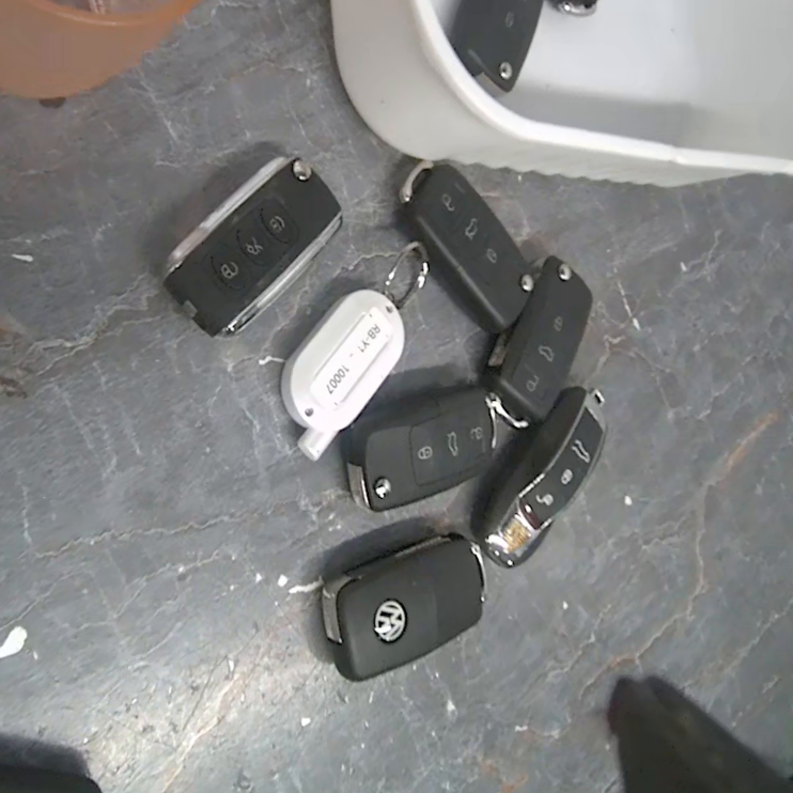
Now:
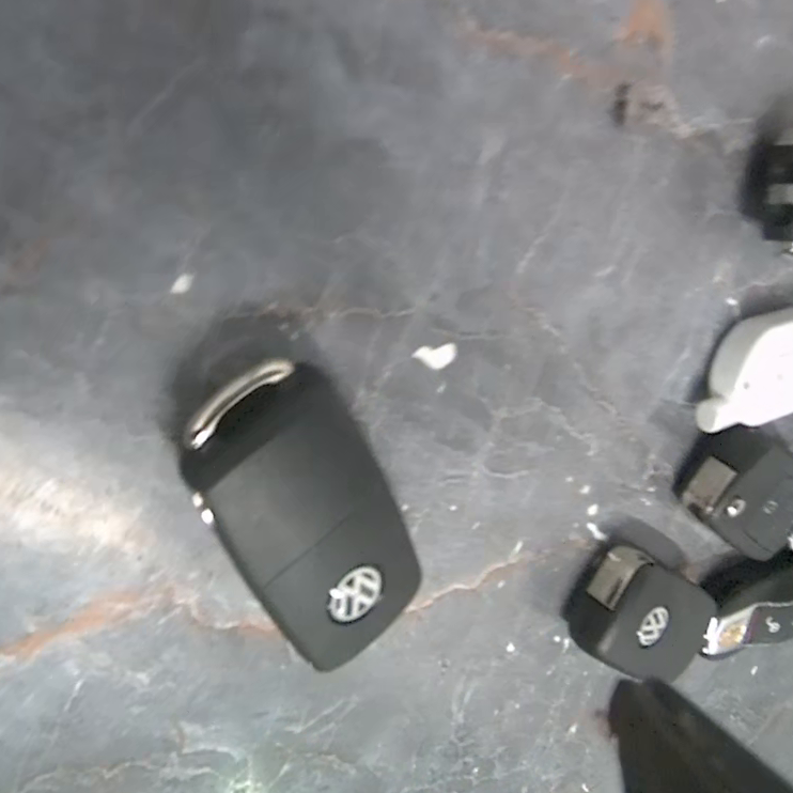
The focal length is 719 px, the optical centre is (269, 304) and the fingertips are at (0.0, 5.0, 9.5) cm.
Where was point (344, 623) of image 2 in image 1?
out of view
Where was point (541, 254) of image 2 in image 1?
[37, 515]
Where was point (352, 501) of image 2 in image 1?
out of view
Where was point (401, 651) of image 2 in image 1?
out of view
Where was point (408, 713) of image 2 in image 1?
out of view
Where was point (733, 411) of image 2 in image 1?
[324, 429]
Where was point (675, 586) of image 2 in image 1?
[385, 578]
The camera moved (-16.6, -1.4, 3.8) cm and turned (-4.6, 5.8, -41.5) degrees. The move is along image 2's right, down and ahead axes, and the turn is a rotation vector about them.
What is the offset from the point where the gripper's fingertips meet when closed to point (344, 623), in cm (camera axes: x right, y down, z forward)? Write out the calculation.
Match in image 1: out of view, so can't triangulate
Depth by eye: about 14.6 cm
Right of the camera: about 1.5 cm
Down from the camera: about 6.1 cm
From the fingertips = (right, down, depth) - fingertips = (1.5, 6.1, 14.6) - (0.0, 5.0, 9.5) = (1.5, 1.1, 5.1) cm
Between the fingers? no
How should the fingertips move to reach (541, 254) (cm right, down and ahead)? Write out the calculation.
Match in image 1: (37, 515)
Lens distortion: small
Without the rotation = (37, 515) rotated by (4.6, -5.8, 41.5) degrees = (-104, 229)
Disparity in x = -104 - 541 = -645 px
Pixels from centre = -104 - 269 = -373 px
Depth = (focal length * move right - pixels from centre * move ahead) / disparity = (719 * (-16.6) - (-373) * 3.8) / (-645) = (-11935.4 - (-1417.4)) / (-645) = -10518 / (-645) = 16.3 cm
Right of the camera = (x - centre x) * depth / focal length = (541 - 269) * 16.3 / 719 = 6.2 cm
Down from the camera = (y - centre y) * depth / focal length = (254 - 304) * 16.3 / 719 = -1.1 cm
From the fingertips = (right, down, depth) - fingertips = (6.2, -1.1, 16.3) - (0.0, 5.0, 9.5) = (6.2, -6.1, 6.8) cm
Between the fingers? no
